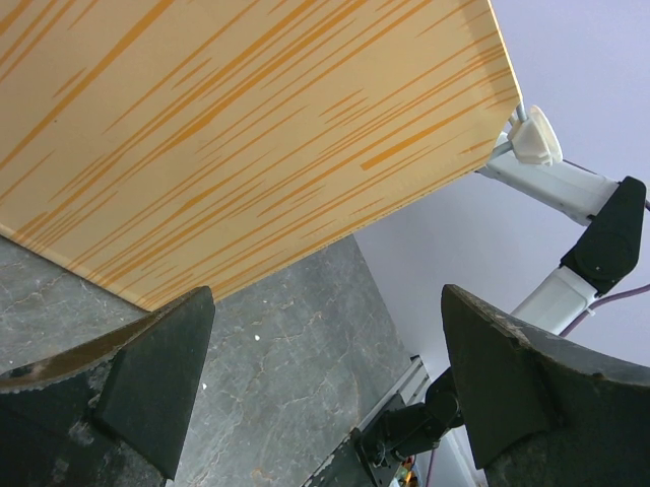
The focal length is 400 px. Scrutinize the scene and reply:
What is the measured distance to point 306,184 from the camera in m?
0.237

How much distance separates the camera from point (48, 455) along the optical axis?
0.218 feet

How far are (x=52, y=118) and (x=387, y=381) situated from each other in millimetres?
607

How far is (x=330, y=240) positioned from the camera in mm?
273

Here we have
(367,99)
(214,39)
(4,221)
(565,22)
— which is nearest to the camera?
(214,39)

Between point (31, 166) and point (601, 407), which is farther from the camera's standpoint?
point (31, 166)

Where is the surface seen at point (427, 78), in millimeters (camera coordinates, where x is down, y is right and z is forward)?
(-81, 47, 194)

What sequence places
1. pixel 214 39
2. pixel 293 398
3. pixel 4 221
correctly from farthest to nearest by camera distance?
1. pixel 293 398
2. pixel 4 221
3. pixel 214 39

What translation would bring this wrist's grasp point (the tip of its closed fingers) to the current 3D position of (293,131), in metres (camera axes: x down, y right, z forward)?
(-0.078, -0.018, 0.061)

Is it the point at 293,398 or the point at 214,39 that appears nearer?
the point at 214,39

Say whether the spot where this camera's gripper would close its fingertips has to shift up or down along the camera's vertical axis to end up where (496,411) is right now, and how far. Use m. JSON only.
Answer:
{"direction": "down", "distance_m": 0.022}

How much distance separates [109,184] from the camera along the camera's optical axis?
0.227 meters

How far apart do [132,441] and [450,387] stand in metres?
0.490

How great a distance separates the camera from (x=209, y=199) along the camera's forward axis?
24.0 centimetres

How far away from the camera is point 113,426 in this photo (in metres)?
0.084

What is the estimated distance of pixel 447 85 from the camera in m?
0.197

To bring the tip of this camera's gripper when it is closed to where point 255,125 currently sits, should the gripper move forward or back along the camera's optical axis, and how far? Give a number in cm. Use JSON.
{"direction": "forward", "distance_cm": 5.7}

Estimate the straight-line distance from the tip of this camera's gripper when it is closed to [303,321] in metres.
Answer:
0.389

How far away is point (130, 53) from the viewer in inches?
6.95

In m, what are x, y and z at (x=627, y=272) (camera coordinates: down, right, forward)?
(0.035, 0.345, 0.457)

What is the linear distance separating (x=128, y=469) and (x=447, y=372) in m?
0.502

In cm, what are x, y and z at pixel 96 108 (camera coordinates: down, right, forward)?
(-6.7, -11.6, 19.4)

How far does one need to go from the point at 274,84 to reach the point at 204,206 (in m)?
0.090

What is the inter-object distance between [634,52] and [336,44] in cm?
79.9

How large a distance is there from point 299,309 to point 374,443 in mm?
196

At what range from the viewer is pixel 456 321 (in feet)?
0.415

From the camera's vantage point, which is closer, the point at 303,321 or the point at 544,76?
the point at 303,321
